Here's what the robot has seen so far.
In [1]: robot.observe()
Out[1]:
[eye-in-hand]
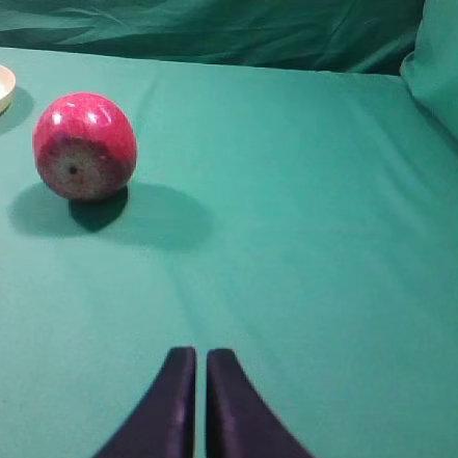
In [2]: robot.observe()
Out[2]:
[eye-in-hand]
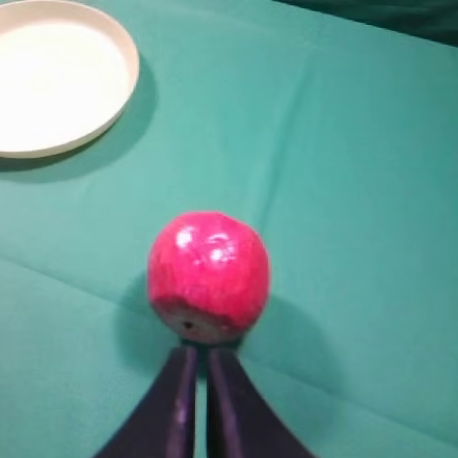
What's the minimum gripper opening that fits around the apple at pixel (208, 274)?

It measures about 2.8 inches.

